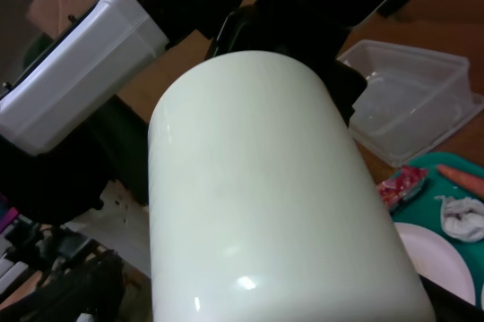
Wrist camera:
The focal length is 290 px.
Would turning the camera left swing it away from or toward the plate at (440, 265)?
away from
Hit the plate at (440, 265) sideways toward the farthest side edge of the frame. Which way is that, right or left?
left
